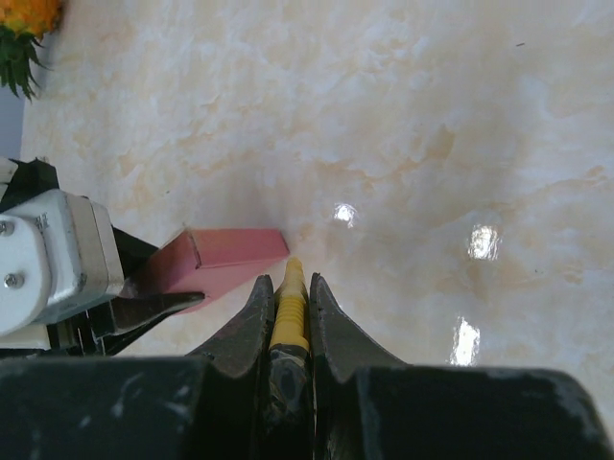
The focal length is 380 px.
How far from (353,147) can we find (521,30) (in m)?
0.114

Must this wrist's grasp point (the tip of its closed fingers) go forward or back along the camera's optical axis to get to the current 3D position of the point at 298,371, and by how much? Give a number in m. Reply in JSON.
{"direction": "back", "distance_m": 0.070}

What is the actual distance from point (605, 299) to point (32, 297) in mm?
246

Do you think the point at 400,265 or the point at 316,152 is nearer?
the point at 400,265

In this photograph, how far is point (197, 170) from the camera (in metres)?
0.355

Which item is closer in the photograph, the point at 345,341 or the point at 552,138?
the point at 345,341

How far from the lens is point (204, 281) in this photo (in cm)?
25.4

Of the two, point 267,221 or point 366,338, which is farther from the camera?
point 267,221

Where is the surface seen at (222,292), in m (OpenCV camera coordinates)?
(-0.069, 0.049, 0.308)

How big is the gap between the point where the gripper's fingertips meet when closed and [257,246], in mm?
122

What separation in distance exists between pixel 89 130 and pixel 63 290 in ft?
1.391

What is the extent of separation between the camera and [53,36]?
54.1cm

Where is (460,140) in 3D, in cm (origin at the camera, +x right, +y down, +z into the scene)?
(9.0, -5.4, 21.9)

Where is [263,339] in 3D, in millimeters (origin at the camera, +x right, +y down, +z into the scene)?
(-10, 25, 87)

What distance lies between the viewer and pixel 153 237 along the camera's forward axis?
1.296 ft

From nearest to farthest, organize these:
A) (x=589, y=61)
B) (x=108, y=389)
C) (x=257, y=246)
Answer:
(x=108, y=389)
(x=589, y=61)
(x=257, y=246)

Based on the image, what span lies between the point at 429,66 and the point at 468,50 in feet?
0.076

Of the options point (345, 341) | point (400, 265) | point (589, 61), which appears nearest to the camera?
point (345, 341)

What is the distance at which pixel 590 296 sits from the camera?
184 millimetres

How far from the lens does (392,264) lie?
243 mm

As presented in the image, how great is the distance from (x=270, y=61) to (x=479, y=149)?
0.182 meters

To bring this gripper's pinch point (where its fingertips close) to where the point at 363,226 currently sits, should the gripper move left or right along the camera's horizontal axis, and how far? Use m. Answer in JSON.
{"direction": "right", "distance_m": 0.042}

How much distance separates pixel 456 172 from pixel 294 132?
0.127m

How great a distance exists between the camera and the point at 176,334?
371mm

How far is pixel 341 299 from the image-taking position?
265 millimetres

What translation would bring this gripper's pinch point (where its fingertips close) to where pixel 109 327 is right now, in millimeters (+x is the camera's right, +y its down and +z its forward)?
(-92, 26, 32)

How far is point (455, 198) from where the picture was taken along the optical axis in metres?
0.221
